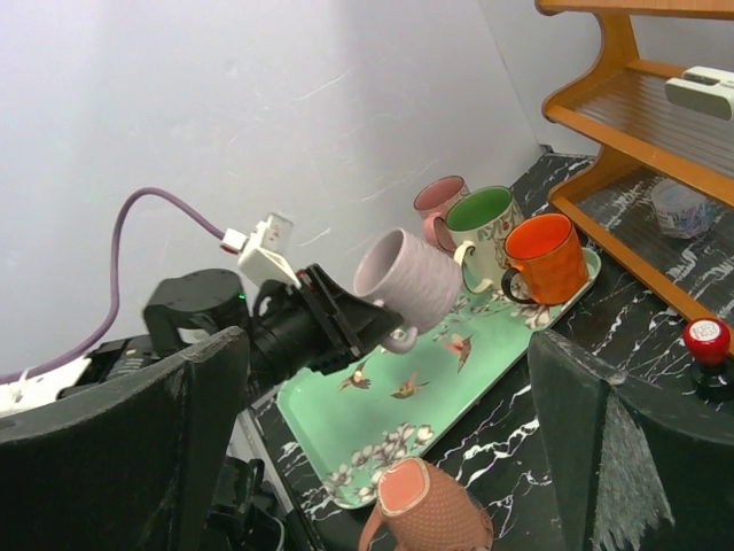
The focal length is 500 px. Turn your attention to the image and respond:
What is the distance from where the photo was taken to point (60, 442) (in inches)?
2.91

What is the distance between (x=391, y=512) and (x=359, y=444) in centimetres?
22.0

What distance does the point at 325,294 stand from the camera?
460 mm

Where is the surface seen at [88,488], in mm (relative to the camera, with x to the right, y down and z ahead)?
(-43, 33, 80)

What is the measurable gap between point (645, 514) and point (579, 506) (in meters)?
0.032

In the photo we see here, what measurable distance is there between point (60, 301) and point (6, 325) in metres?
0.066

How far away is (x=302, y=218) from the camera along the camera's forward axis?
2.656 ft

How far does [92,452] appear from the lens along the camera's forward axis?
0.081 meters

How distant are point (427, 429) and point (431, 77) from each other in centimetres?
58.2

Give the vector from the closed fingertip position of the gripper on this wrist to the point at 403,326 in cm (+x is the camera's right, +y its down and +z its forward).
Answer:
(3.4, 3.6, 39.0)

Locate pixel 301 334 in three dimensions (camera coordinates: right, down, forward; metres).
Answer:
(-0.057, 0.052, 0.442)

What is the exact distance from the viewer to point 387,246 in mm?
573

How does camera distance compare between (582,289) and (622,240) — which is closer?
(582,289)

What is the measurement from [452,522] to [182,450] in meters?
0.360

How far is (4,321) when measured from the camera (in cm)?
67.8

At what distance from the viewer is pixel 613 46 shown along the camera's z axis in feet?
2.114

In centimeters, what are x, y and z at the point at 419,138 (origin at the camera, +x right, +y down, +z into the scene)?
(9.2, -23.8, 86.1)

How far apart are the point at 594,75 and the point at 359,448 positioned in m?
0.590

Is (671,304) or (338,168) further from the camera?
(338,168)

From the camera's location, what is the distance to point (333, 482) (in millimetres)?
594

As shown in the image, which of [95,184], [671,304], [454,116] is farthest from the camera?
[454,116]

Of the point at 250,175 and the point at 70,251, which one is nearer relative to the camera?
the point at 70,251

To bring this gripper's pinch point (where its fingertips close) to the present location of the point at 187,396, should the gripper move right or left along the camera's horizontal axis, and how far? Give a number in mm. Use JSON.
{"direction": "left", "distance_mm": 45}

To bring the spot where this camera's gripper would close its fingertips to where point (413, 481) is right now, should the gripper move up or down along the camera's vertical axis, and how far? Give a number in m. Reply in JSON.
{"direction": "down", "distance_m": 0.154}

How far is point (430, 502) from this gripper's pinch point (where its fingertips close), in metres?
0.304

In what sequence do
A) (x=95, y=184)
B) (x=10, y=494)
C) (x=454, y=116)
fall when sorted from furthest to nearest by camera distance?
(x=454, y=116) → (x=95, y=184) → (x=10, y=494)

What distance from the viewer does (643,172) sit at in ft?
2.357
